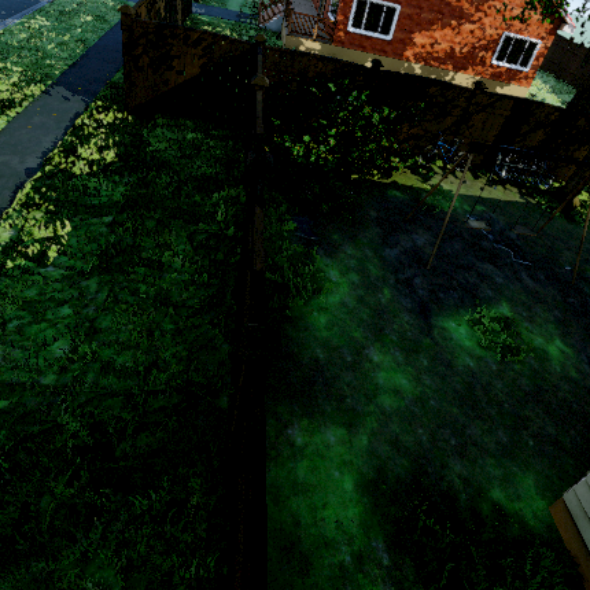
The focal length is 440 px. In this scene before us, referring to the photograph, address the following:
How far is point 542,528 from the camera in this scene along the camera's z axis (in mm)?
5472

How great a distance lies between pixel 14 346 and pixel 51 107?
755 cm

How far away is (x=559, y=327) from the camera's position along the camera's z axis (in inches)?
323

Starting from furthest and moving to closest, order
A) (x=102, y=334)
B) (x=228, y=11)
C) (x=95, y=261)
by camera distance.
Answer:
(x=228, y=11), (x=95, y=261), (x=102, y=334)

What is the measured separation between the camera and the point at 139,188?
908 centimetres

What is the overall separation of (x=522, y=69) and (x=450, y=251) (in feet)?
50.1

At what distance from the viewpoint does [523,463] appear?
606 cm

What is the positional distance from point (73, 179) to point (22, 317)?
3488 mm

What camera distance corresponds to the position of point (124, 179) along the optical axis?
30.4 ft

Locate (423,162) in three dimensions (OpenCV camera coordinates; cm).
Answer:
(383, -396, 1235)

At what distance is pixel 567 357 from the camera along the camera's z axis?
7.66m

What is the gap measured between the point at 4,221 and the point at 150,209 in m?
2.29

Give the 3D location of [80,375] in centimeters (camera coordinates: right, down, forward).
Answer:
(-267, 96, 602)

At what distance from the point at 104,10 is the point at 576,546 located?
22.4 m

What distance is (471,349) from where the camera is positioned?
291 inches

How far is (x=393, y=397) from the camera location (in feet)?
20.9

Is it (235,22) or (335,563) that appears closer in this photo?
(335,563)

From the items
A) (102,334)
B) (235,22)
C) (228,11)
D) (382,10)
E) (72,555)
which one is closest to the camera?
(72,555)

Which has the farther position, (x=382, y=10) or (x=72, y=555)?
(x=382, y=10)

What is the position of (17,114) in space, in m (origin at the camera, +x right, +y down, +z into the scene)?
(-6.43, -4.27, 10.48)

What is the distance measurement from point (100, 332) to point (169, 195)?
3.52 meters

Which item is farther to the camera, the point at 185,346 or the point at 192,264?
the point at 192,264

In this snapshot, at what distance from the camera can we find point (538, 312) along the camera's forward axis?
27.6ft
